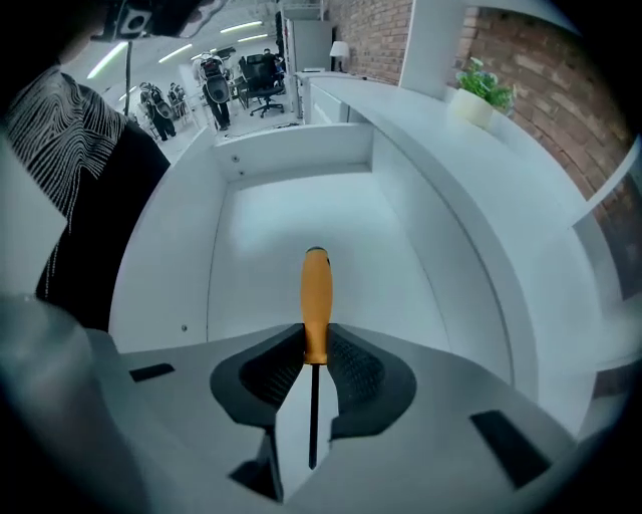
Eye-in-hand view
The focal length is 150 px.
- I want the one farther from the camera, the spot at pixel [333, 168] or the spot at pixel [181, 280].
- The spot at pixel [333, 168] is farther.
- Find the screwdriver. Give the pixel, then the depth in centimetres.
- [314, 301], 11.8 cm
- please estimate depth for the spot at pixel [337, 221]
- 22.4 cm, roughly.
